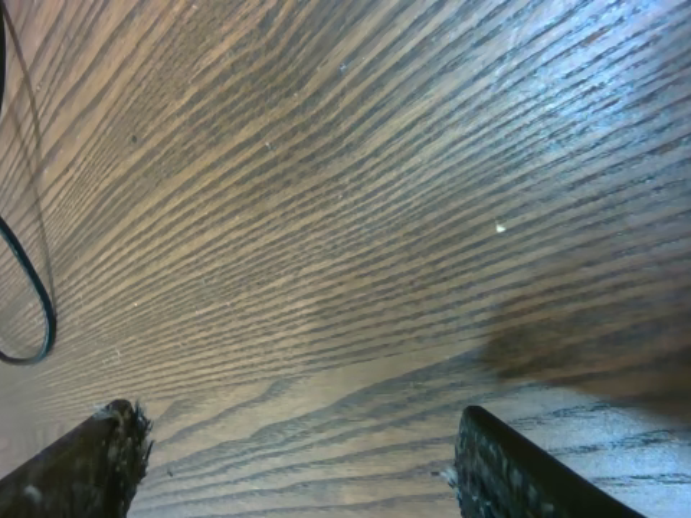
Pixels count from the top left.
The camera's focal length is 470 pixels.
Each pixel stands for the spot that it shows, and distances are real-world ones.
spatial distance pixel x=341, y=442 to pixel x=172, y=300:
8.4 centimeters
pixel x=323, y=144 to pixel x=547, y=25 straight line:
5.4 centimeters
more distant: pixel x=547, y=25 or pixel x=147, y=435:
Pixel x=147, y=435
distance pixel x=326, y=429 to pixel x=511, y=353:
7.0 centimeters
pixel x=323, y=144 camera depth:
11.6 centimeters
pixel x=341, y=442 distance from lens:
14.8 centimeters
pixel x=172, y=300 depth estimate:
17.7 centimeters
